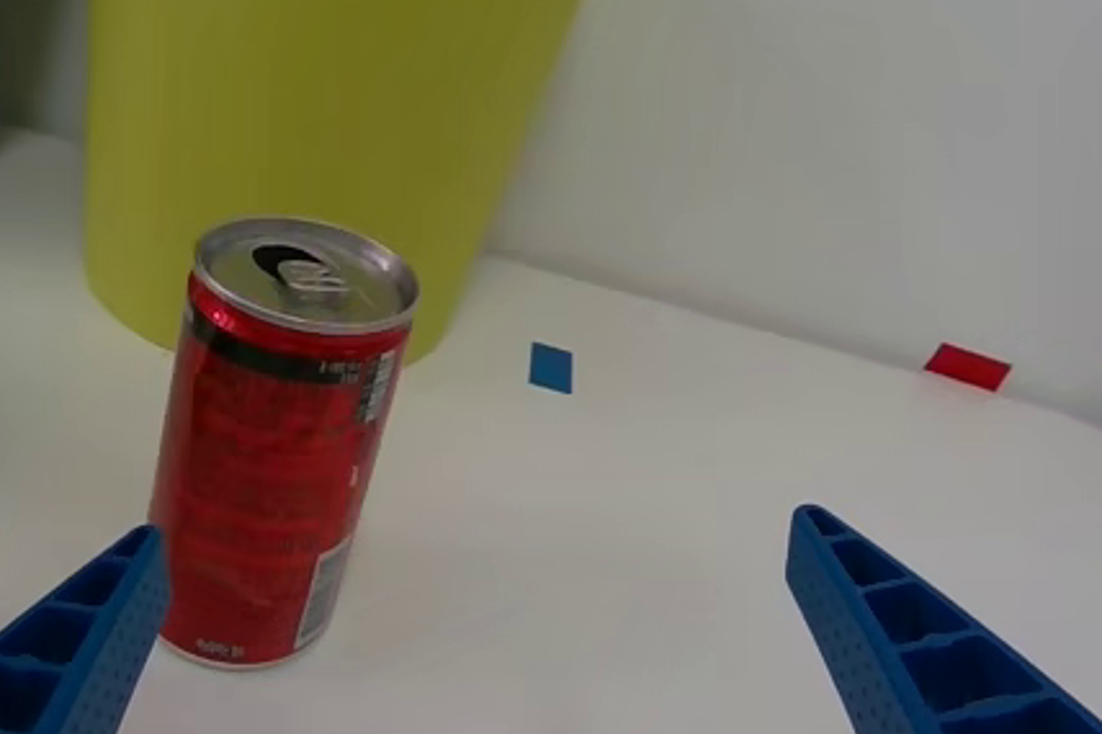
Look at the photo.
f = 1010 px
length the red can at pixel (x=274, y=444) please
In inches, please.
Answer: At its longest, the red can at pixel (x=274, y=444) measures roughly 4.4 inches.
